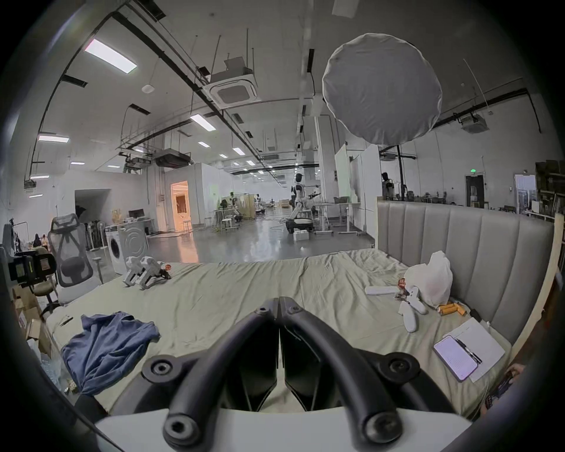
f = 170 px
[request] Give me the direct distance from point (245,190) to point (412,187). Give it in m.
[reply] 9.27 m
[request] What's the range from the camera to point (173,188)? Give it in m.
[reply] 6.71 m
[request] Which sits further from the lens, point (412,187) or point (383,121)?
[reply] point (412,187)
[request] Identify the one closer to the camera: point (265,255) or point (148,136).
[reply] point (265,255)
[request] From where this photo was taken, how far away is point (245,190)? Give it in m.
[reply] 7.88 m
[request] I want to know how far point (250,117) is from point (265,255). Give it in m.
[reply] 6.70 m
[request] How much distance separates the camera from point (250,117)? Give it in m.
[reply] 6.56 m
